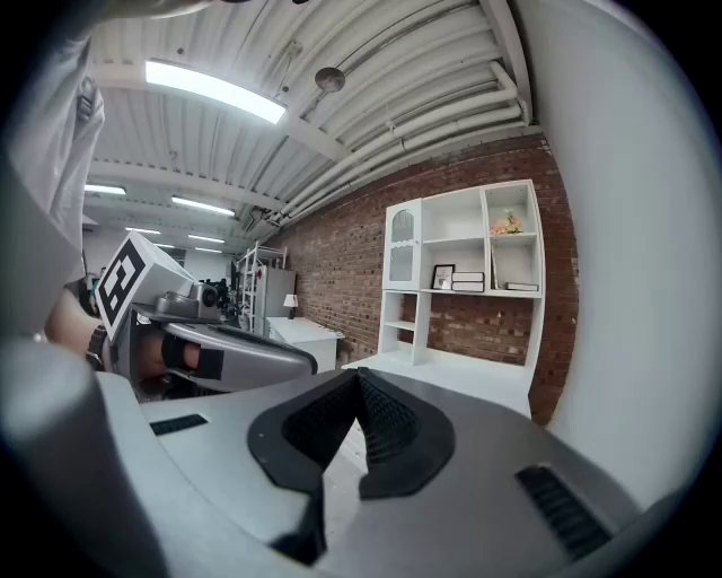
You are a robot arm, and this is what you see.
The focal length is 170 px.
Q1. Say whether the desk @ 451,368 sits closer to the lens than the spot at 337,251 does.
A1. yes

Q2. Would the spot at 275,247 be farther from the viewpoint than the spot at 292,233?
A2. yes

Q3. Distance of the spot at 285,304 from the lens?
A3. approximately 2.38 m

